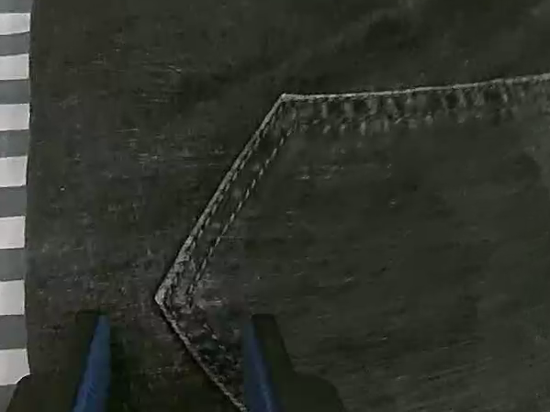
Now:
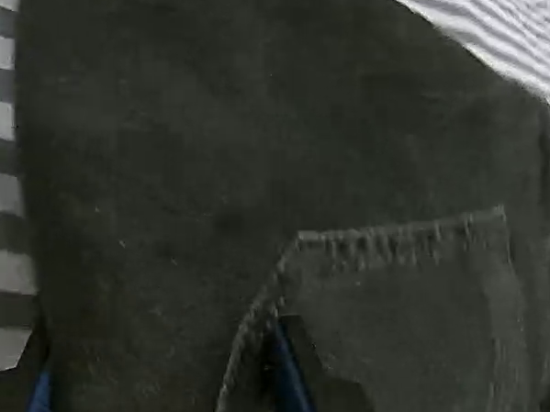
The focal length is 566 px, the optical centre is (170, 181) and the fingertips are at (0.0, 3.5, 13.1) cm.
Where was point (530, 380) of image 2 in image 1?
out of view
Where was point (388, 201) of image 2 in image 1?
[396, 66]
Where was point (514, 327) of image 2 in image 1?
out of view
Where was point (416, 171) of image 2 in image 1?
[431, 37]
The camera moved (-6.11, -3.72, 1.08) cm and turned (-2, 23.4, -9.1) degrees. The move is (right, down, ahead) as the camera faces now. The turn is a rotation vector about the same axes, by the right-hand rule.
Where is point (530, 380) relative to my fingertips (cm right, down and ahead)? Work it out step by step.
Same point in image 1: out of view, so can't triangulate
Estimated depth ≈ 18.0 cm
Right of the camera ≈ 14.2 cm
Down from the camera ≈ 7.9 cm
Offset = (right, down, depth) - fingertips = (14.2, 7.9, 18.0) - (0.0, 3.5, 13.1) = (14.2, 4.4, 4.9) cm
Between the fingers? no
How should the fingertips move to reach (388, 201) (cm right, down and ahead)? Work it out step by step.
Same point in image 1: (396, 66)
Lens distortion: significant, but it mostly cancels in the depth
With the camera's turn undone = (396, 66) rotated by (2, -23.4, 9.1) degrees = (171, 72)
Parallax in x = 171 - 388 = -217 px
Pixels from centre = 171 - 170 = 1 px
Depth = (focal length · move right - pixels from centre · move ahead) / parallax = (566 · (-6.11) - 1 · 1.08) / (-217) = (-3458.26 - 1.08) / (-217) = -3459.34 / (-217) = 15.9 cm
Right of the camera ≈ 6.5 cm
Down from the camera ≈ 0.6 cm
Offset = (right, down, depth) - fingertips = (6.5, 0.6, 15.9) - (0.0, 3.5, 13.1) = (6.5, -2.9, 2.8) cm
Between the fingers? no
